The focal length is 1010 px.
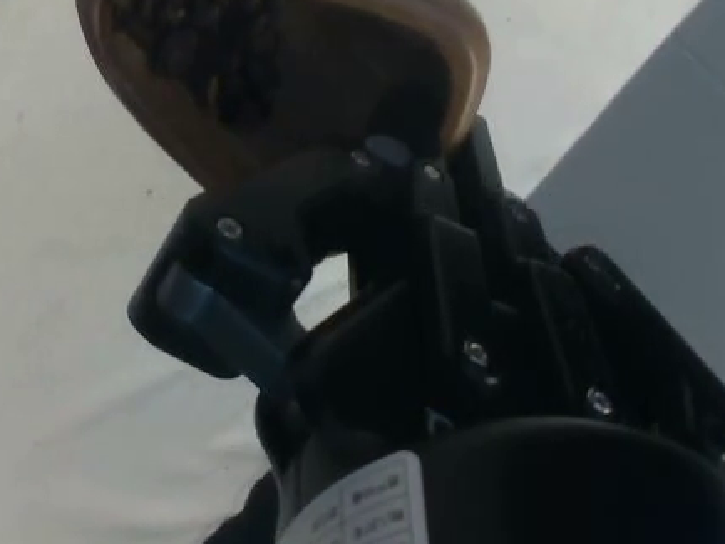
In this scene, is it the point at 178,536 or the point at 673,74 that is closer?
the point at 178,536

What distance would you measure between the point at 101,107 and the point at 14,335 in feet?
0.537

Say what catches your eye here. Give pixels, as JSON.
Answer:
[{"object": "cup", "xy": [280, 52]}]

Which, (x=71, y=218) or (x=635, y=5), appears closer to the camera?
(x=71, y=218)

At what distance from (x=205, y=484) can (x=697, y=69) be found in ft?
2.386

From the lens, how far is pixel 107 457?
73.5 centimetres

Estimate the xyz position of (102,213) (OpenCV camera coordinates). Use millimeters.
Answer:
(-123, -28, 478)

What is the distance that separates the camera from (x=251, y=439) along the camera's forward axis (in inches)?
35.55

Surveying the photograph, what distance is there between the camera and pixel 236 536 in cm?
119.3

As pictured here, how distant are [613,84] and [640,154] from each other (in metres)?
0.571

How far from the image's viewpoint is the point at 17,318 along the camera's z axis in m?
0.510

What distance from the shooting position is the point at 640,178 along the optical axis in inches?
49.75

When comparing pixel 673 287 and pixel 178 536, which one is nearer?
pixel 178 536

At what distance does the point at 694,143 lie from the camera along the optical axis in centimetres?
121.8

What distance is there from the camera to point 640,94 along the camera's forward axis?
124.5 centimetres

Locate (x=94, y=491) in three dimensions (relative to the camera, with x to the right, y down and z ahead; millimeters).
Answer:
(-207, 169, 776)

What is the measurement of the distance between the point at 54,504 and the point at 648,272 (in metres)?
0.806

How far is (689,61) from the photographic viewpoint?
1202mm
